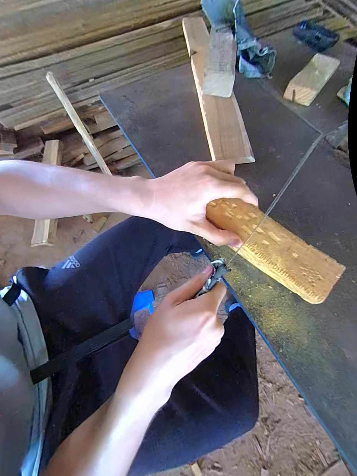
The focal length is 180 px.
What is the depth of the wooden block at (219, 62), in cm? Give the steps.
Edge pixels: (224, 27), (216, 97)
Actual size ≈ 14.6 cm
Apparent size = sqrt((224 - 216)^2 + (97 - 27)^2) = 70 px
Depth = focal length * actual size / apparent size = 180 * 14.6 / 70 = 37.5 cm
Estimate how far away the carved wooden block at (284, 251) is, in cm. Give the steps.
Edge pixels: (207, 204), (332, 289)
Actual size ≈ 19.1 cm
Apparent size = sqrt((332 - 207)^2 + (289 - 204)^2) = 151 px
Depth = focal length * actual size / apparent size = 180 * 19.1 / 151 = 22.8 cm
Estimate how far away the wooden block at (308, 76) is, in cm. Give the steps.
Edge pixels: (328, 55), (293, 102)
Actual size ≈ 12.5 cm
Apparent size = sqrt((328 - 293)^2 + (102 - 55)^2) = 59 px
Depth = focal length * actual size / apparent size = 180 * 12.5 / 59 = 38.1 cm
